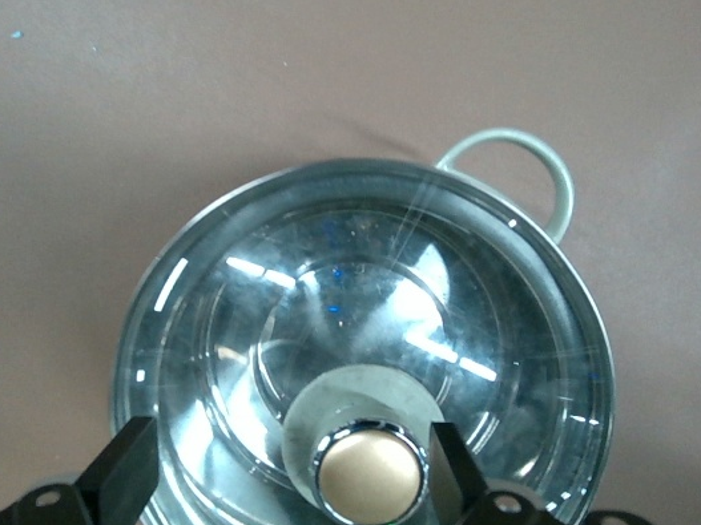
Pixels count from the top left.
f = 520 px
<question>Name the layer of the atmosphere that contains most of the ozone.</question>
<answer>The stratosphere</answer>
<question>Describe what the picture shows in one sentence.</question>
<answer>A robot gripper is positioned over a pot with a clear glass lid, a tan knob and a pale looped handle, resting on a brownish surface.</answer>
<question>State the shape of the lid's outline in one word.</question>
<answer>Round</answer>
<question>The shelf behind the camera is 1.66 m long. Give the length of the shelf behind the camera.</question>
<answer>1.66 m</answer>
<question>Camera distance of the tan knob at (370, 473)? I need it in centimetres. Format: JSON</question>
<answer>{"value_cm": 18.9}</answer>
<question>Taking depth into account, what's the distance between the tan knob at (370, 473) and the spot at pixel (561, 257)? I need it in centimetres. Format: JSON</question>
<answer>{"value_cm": 12.6}</answer>
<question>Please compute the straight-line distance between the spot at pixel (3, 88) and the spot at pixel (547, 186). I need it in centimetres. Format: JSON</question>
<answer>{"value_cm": 39.2}</answer>
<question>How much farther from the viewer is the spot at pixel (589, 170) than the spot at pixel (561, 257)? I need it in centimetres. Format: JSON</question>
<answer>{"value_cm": 13.9}</answer>
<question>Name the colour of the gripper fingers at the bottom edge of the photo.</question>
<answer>Black</answer>
